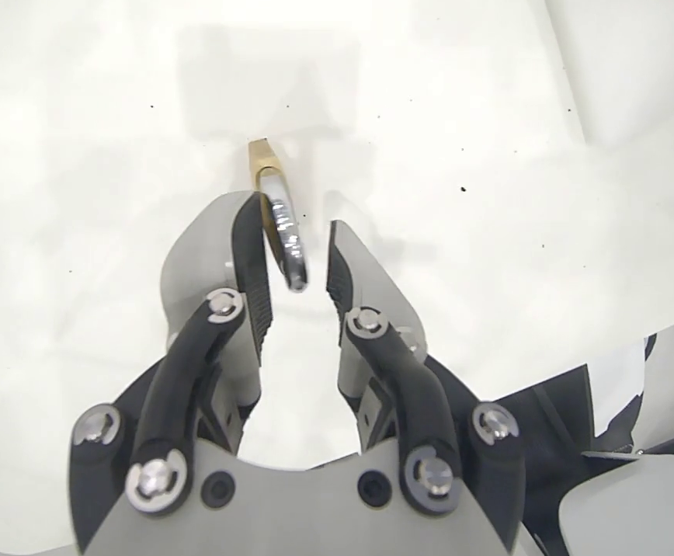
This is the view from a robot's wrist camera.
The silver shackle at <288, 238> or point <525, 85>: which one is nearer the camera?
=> silver shackle at <288, 238>
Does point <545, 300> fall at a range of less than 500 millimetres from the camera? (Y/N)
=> Y
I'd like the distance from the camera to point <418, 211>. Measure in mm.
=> 172
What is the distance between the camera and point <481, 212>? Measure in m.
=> 0.177
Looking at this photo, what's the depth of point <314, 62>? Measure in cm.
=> 13.1
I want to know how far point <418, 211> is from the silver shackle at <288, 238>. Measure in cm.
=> 9.1
